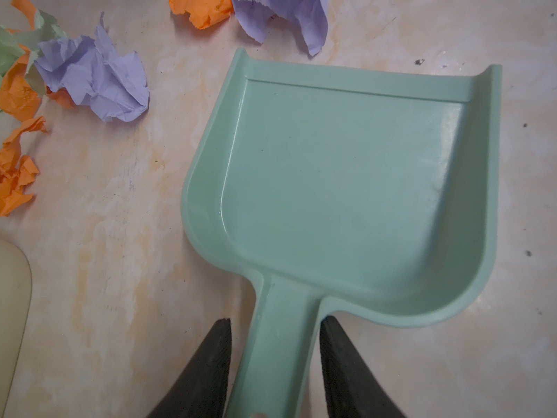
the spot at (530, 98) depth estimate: 12.0 cm
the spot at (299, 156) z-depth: 14.2 cm
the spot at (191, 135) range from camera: 16.3 cm
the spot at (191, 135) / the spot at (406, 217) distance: 14.4 cm
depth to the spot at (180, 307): 14.4 cm
